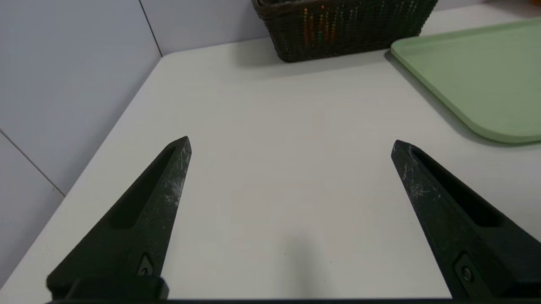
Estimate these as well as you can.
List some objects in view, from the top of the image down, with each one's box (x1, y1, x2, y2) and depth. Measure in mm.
1. dark brown wicker basket: [252, 0, 437, 62], 409 mm
2. green tray: [391, 18, 541, 143], 336 mm

